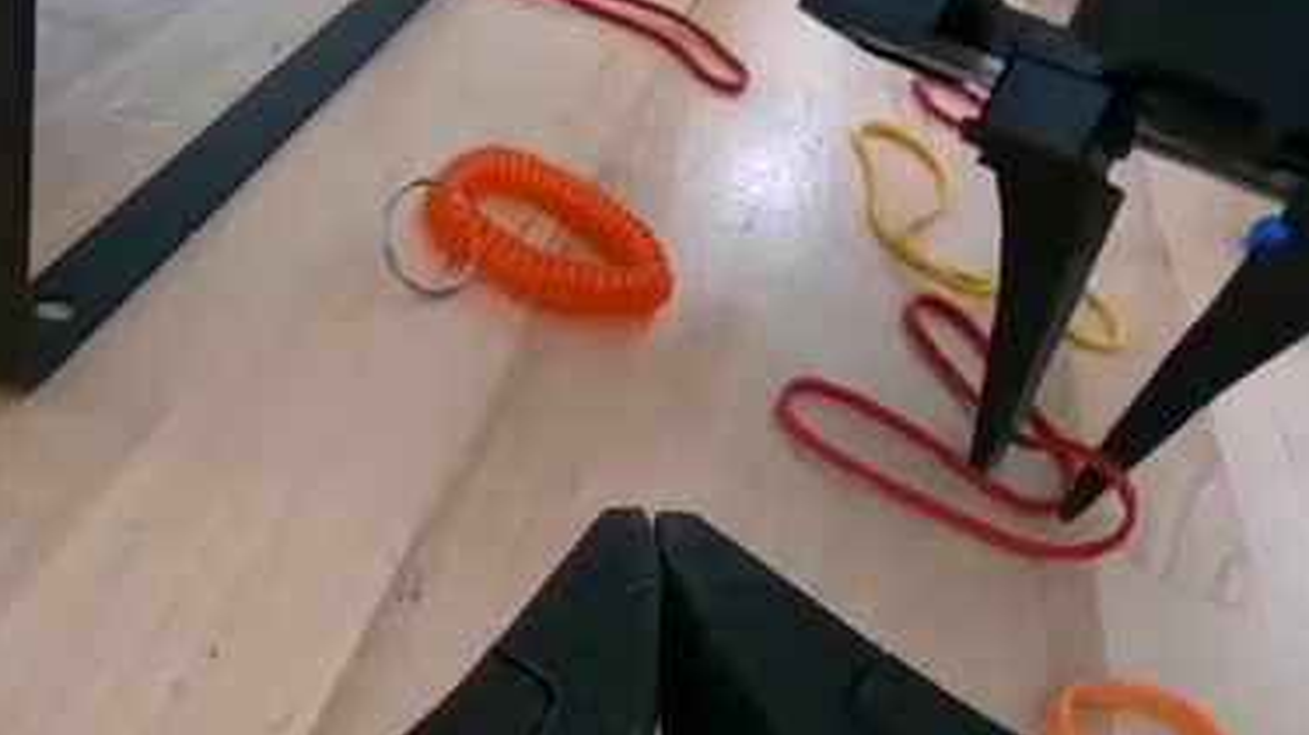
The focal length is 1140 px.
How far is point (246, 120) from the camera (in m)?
0.26
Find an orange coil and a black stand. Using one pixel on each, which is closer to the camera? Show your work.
Orange coil: pixel (617, 288), depth ≈ 25.2 cm
Black stand: pixel (19, 323), depth ≈ 17.8 cm
Compare the depths: 17.8 < 25.2
Closer: black stand
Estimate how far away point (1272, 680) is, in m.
0.25
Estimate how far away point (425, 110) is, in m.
0.29
